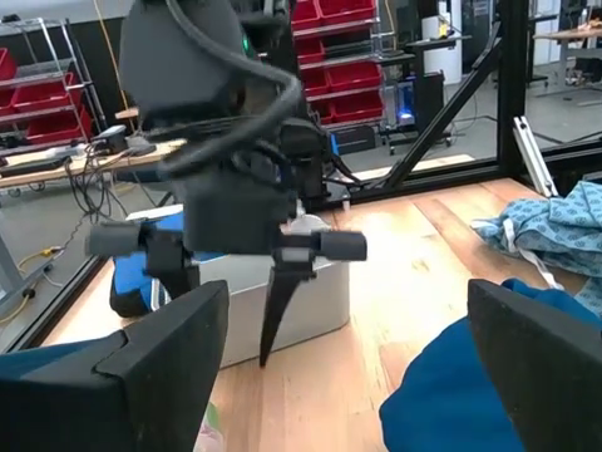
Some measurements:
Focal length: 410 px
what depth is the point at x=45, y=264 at Close to 285.8cm.
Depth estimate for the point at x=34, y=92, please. 389.9cm from the camera.
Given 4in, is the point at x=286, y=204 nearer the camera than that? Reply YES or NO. NO.
